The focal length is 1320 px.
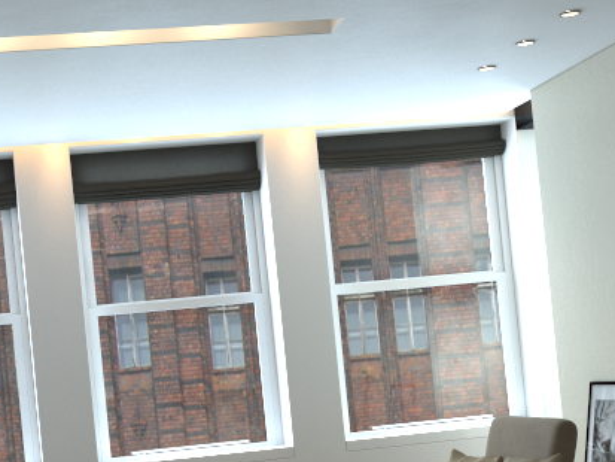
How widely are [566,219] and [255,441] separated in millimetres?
2860

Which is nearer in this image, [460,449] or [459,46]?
[459,46]

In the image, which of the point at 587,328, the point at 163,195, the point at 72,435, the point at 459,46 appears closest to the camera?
the point at 459,46

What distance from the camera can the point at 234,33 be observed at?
275 inches

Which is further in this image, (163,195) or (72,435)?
(163,195)

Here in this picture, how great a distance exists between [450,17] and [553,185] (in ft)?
7.74

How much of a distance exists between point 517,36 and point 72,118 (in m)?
2.84

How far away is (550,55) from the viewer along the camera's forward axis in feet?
27.3

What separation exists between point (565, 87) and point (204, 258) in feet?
9.68

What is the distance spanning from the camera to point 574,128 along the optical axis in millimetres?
8744

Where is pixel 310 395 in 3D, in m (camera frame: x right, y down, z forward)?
(0.02, 1.22, 9.75)

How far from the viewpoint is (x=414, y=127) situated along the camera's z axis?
1035 cm

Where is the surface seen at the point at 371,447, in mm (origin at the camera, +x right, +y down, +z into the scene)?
(478, 1615, 9818)

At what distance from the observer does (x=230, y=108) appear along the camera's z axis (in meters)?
8.78

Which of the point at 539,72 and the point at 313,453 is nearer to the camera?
the point at 539,72

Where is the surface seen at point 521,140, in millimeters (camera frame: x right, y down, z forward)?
(1623, -673, 10368)

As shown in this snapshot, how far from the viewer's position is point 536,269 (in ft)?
33.7

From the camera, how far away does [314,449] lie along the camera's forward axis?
971 cm

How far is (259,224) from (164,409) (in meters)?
1.59

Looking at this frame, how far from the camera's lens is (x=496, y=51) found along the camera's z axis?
801 cm

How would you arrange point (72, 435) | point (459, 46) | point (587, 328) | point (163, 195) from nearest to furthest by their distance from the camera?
point (459, 46)
point (587, 328)
point (72, 435)
point (163, 195)

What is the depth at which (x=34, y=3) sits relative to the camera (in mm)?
5926

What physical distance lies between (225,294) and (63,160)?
5.26ft
